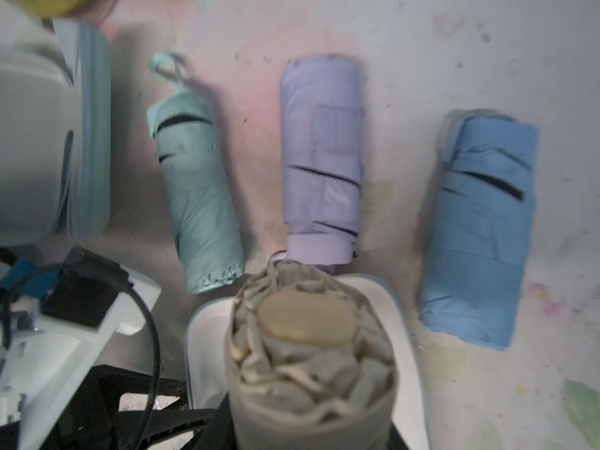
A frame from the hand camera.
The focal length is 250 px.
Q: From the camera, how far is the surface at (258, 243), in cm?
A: approximately 23.5 cm
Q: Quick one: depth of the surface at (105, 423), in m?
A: approximately 0.140 m
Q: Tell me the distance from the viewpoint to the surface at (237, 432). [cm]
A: approximately 6.1 cm
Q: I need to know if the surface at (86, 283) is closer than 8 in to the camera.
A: yes
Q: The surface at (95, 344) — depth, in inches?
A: approximately 4.8 in
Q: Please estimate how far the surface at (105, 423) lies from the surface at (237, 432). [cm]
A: approximately 13.9 cm
